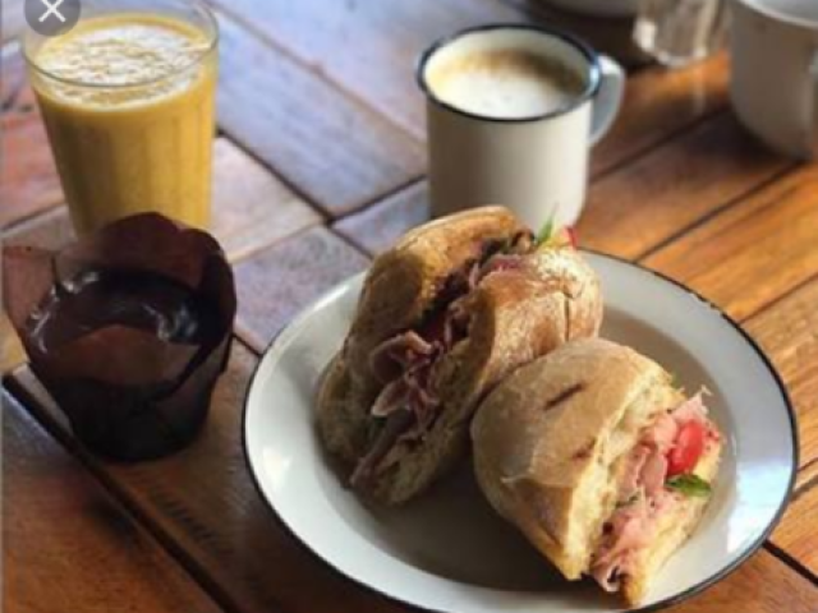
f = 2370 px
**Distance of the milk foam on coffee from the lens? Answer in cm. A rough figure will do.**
The milk foam on coffee sits about 112 cm away.

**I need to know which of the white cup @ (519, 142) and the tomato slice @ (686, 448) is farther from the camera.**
The white cup sits farther back.

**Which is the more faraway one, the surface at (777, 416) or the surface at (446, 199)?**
That's the surface at (446, 199).

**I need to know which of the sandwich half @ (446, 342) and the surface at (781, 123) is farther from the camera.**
The surface at (781, 123) is the more distant one.

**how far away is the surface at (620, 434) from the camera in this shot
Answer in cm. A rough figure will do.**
Roughly 90 cm from the viewpoint.

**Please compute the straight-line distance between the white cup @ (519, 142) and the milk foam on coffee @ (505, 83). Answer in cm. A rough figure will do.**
approx 5 cm

